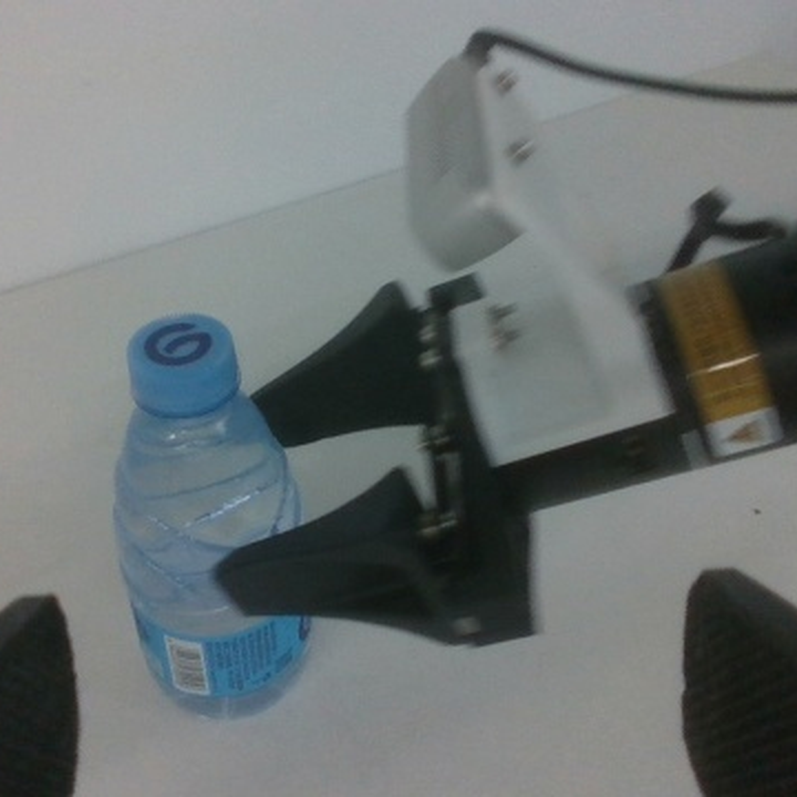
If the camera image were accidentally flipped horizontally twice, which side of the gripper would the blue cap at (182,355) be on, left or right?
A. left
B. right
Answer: A.
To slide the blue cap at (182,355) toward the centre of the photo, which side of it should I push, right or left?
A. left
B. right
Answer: A.
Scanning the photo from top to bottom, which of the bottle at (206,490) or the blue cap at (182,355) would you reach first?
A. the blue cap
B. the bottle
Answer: A.
